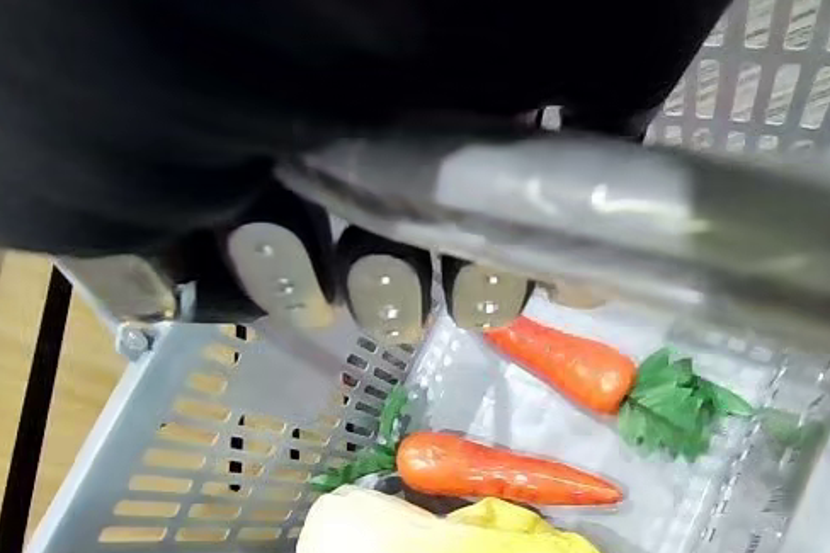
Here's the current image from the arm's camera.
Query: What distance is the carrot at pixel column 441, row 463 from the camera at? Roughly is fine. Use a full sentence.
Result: The distance between the camera and the carrot at pixel column 441, row 463 comes out to 13 inches.
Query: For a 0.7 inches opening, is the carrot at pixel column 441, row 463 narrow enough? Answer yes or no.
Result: No
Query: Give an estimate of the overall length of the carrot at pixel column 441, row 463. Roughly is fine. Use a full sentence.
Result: At full length, the carrot at pixel column 441, row 463 measures close to 5 inches.
